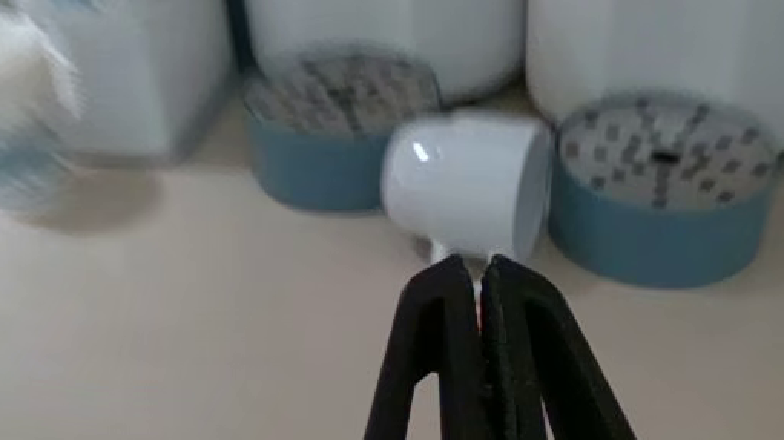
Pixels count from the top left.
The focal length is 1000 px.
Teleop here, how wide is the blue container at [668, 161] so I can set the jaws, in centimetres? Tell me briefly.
The blue container at [668, 161] is roughly 10.9 cm across.
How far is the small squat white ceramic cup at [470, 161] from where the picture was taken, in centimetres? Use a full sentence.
In camera coordinates, the small squat white ceramic cup at [470, 161] has a depth of 50.1 cm.
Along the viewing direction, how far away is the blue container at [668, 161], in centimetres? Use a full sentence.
The camera is separated from the blue container at [668, 161] by 52.8 cm.
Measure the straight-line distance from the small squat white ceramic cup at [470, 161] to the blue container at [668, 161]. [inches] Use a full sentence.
Between the small squat white ceramic cup at [470, 161] and the blue container at [668, 161], the distance is 4.3 in.
